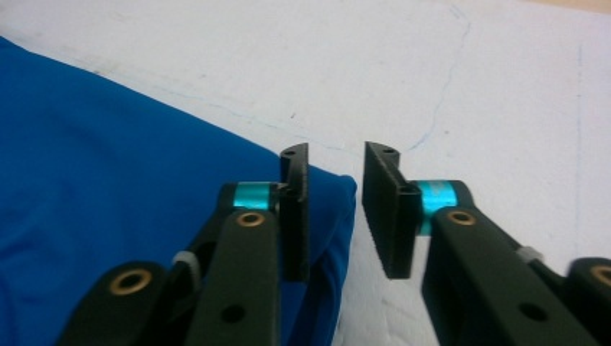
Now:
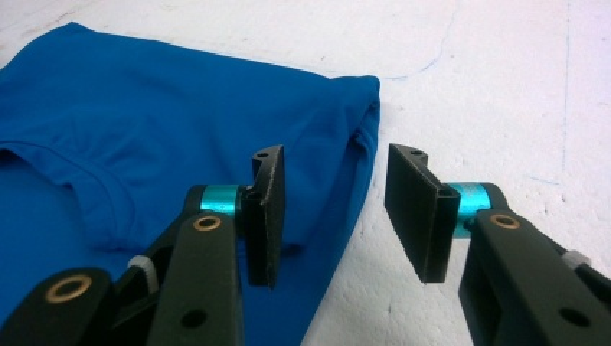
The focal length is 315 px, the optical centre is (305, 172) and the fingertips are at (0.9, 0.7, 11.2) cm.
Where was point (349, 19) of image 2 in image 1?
[329, 61]
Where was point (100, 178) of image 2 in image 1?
out of view
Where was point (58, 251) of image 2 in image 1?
out of view
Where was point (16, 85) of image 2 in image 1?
out of view
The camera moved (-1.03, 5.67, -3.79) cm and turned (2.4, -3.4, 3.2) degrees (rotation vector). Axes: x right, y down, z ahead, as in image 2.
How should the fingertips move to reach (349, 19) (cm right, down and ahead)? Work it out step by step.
Match in image 1: (329, 61)
Lens distortion: small
Without the rotation = (329, 61) rotated by (-2.4, 3.4, -3.2) degrees = (342, 73)
Disparity in y = 73 − 19 = 54 px
Pixels from centre = 73 − 172 = -99 px
Depth = (focal length × move down − pixels from centre × move ahead) ÷ disparity = (315 × 5.67 − (-99) × (-3.79)) ÷ 54 = (1786.05 − 375.21) ÷ 54 = 1410.84 ÷ 54 = 26.1 cm
Right of the camera = (x − centre x) × depth ÷ focal length = (349 − 305) × 26.1 ÷ 315 = 3.6 cm
Down from the camera = (y − centre y) × depth ÷ focal length = (19 − 172) × 26.1 ÷ 315 = -12.7 cm
Offset = (right, down, depth) − fingertips = (3.6, -12.7, 26.1) − (0.9, 0.7, 11.2) = (2.7, -13.4, 14.9) cm
If I closed now, would that point be between the fingertips? no
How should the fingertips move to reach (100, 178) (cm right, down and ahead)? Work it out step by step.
Match in image 1: out of view, so can't triangulate
Depth ≈ 16.1 cm
Right of the camera = (x − centre x) × depth ÷ focal length = (100 − 305) × 16.1 ÷ 315 = -10.5 cm
Down from the camera = (y − centre y) × depth ÷ focal length = (178 − 172) × 16.1 ÷ 315 = 0.3 cm
Offset = (right, down, depth) − fingertips = (-10.5, 0.3, 16.1) − (0.9, 0.7, 11.2) = (-11.4, -0.4, 4.9) cm
If I closed now, would that point be between the fingertips? no
